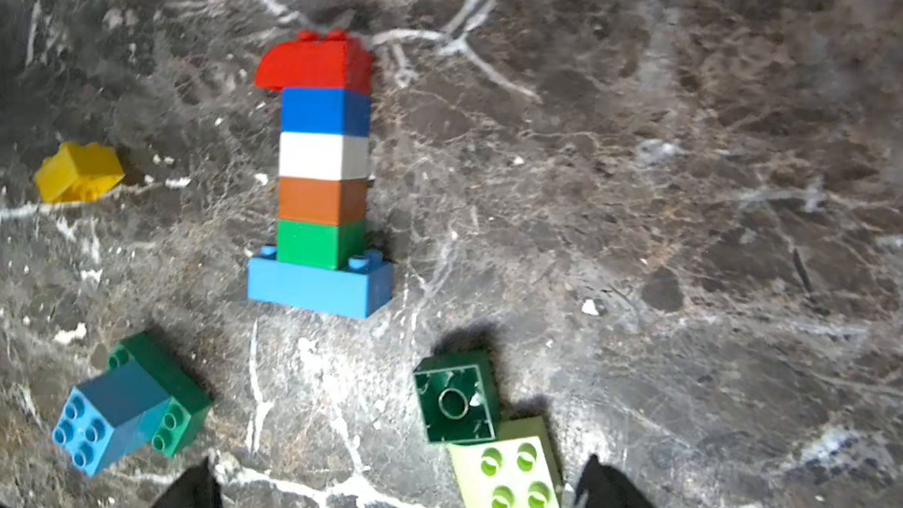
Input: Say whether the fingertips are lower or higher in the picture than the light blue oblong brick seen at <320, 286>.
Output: Lower
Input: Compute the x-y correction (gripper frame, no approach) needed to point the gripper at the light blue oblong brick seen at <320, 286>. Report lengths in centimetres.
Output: Left 3.6cm, down 5.6cm
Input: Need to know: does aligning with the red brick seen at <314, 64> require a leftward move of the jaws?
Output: Yes
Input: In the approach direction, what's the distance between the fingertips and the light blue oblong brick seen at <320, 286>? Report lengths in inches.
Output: 5.3in
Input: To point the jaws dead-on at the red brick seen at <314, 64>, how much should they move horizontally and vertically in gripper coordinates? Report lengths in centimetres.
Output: Left 3.8cm, up 3.2cm
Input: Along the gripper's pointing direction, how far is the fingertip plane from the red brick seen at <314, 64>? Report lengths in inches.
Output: 6.7in
